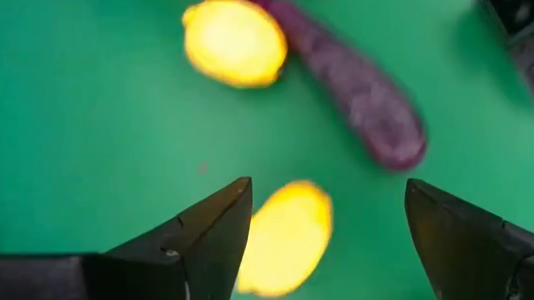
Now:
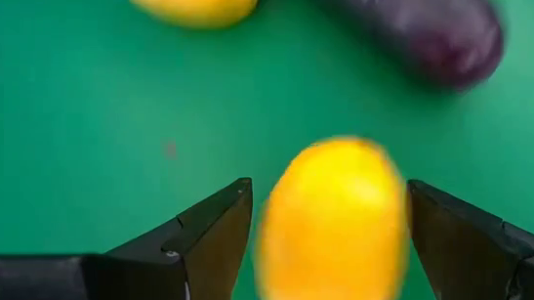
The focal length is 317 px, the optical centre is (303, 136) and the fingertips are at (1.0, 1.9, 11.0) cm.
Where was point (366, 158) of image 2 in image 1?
[320, 209]
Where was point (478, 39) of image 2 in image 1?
[410, 145]
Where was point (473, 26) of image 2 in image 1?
[408, 137]
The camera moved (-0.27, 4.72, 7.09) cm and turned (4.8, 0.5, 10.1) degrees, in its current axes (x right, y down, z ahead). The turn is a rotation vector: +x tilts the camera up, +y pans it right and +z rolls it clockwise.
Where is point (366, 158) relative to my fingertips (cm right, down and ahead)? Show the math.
Same point in image 1: (320, 209)
Lens distortion: small
Corrected for the turn = (320, 209) rotated by (-4.8, -0.5, -10.1) degrees = (333, 233)
Disparity in y = 233 - 158 = 75 px
Pixels from centre = 233 - 136 = 97 px
Depth = (focal length * move down - pixels from centre * move ahead) / disparity = (317 * 4.72 - 97 * 7.09) / 75 = (1496.24 - 687.73) / 75 = 808.51 / 75 = 10.8 cm
Right of the camera = (x - centre x) * depth / focal length = (366 - 303) * 10.8 / 317 = 2.1 cm
Down from the camera = (y - centre y) * depth / focal length = (158 - 136) * 10.8 / 317 = 0.7 cm
From the fingertips = (right, down, depth) - fingertips = (2.1, 0.7, 10.8) - (1.0, 1.9, 11.0) = (1.1, -1.2, -0.2) cm
If I closed now, would that point be between the fingertips? maybe
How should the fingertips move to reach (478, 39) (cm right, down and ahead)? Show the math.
Same point in image 1: (410, 145)
Lens distortion: small
Corrected for the turn = (410, 145) rotated by (-4.8, -0.5, -10.1) degrees = (410, 153)
Disparity in y = 153 - 39 = 114 px
Pixels from centre = 153 - 136 = 17 px
Depth = (focal length * move down - pixels from centre * move ahead) / disparity = (317 * 4.72 - 17 * 7.09) / 114 = (1496.24 - 120.53) / 114 = 1375.71 / 114 = 12.1 cm
Right of the camera = (x - centre x) * depth / focal length = (478 - 303) * 12.1 / 317 = 6.7 cm
Down from the camera = (y - centre y) * depth / focal length = (39 - 136) * 12.1 / 317 = -3.7 cm
From the fingertips = (right, down, depth) - fingertips = (6.7, -3.7, 12.1) - (1.0, 1.9, 11.0) = (5.7, -5.6, 1.1) cm
If I closed now, would that point be between the fingertips? no
